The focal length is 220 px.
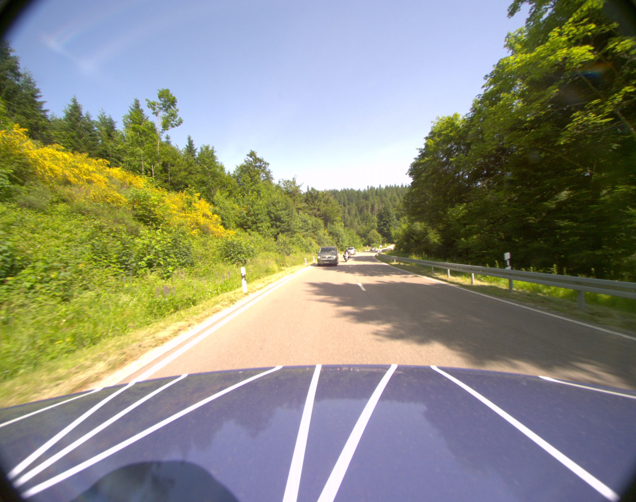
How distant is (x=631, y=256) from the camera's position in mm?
8926

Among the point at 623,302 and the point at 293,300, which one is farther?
the point at 293,300

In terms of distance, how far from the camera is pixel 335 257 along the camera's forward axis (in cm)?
2213

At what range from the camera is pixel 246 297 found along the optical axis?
8007mm

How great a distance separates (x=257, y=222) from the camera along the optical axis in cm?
3388

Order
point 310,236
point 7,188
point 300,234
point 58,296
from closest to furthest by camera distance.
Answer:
1. point 58,296
2. point 7,188
3. point 300,234
4. point 310,236

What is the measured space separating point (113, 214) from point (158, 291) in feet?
27.9

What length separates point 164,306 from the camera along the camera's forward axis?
6.64 meters

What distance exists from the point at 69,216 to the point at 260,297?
12122mm

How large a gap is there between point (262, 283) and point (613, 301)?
10803mm

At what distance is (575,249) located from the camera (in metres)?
10.2

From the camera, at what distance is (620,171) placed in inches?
382

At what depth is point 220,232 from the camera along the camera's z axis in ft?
75.9

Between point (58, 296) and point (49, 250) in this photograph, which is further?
point (49, 250)

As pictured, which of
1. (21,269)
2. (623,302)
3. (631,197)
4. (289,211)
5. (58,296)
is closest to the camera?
(623,302)

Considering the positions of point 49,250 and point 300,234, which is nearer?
point 49,250

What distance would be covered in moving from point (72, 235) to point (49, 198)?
2.64m

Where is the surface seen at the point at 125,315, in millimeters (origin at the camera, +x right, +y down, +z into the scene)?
(-4950, 1595, 5720)

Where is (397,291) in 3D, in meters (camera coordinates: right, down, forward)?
(3.01, 1.48, 8.65)

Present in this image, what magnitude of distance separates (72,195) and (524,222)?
25770 millimetres

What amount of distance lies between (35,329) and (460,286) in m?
12.6

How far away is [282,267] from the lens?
22.8 m

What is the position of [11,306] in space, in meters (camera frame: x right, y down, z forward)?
(-6.30, 1.09, 4.58)
